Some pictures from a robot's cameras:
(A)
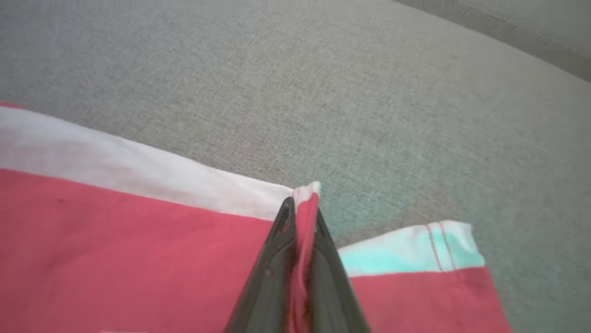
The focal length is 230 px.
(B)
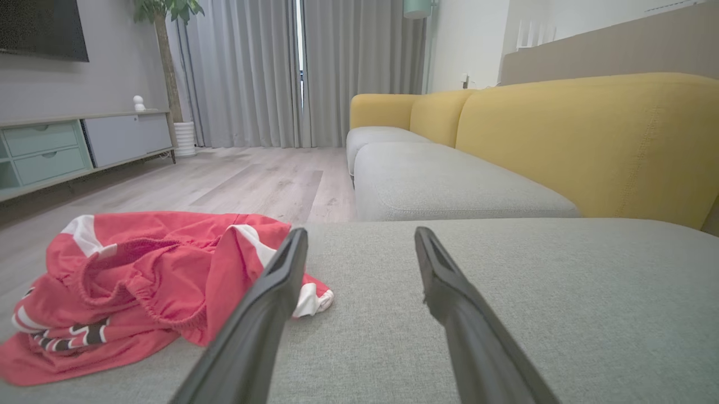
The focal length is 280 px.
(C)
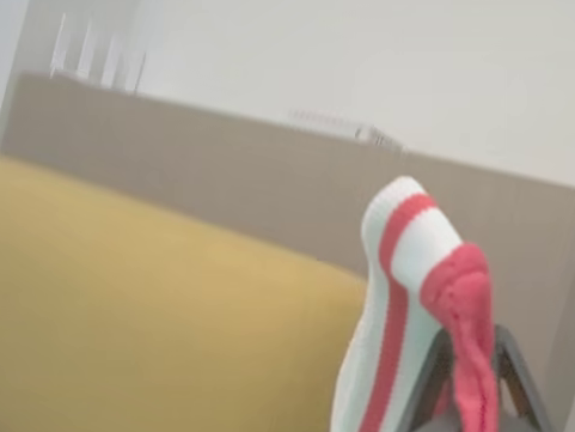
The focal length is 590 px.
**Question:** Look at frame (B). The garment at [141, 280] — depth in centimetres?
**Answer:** Around 23.2 centimeters.

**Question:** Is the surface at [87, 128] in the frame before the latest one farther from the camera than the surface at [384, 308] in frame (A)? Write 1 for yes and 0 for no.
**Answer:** 1

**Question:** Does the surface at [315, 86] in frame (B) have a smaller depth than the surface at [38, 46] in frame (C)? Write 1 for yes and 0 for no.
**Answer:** 0

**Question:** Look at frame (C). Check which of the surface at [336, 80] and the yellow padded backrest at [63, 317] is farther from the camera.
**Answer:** The surface at [336, 80].

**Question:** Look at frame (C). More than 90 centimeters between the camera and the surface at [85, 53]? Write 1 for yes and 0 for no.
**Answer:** 1

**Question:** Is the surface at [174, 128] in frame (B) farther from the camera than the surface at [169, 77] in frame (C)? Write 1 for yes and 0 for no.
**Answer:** 1

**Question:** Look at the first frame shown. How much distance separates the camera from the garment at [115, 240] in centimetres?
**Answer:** Around 9.8 centimeters.

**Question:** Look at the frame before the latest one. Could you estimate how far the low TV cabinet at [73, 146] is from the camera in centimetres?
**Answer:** Around 161.1 centimeters.

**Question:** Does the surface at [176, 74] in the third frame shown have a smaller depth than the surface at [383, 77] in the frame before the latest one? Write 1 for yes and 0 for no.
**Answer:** 1

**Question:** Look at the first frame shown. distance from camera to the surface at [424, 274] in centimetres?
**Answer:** Around 9.8 centimeters.

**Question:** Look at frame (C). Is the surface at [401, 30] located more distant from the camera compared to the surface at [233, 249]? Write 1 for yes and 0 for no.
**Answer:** 1

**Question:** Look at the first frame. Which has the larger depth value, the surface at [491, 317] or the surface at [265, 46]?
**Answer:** The surface at [265, 46].

